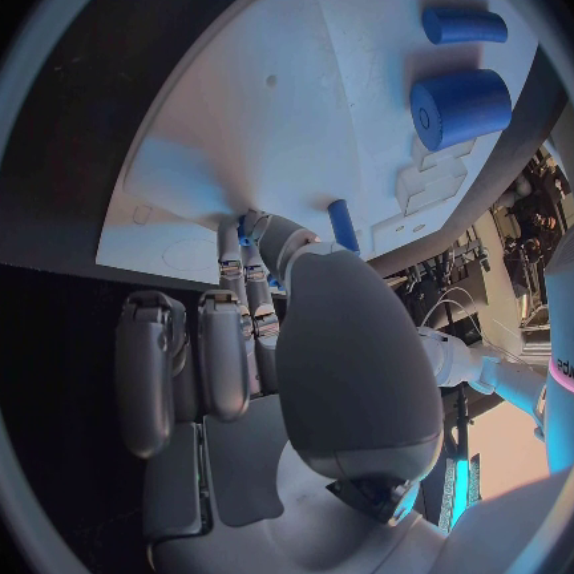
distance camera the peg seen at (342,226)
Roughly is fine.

127 mm

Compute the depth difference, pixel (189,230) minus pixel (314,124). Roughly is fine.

63 mm

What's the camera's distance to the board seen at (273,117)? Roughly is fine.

71 mm

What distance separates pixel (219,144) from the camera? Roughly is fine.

75 mm

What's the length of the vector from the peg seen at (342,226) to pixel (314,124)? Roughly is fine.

64 mm

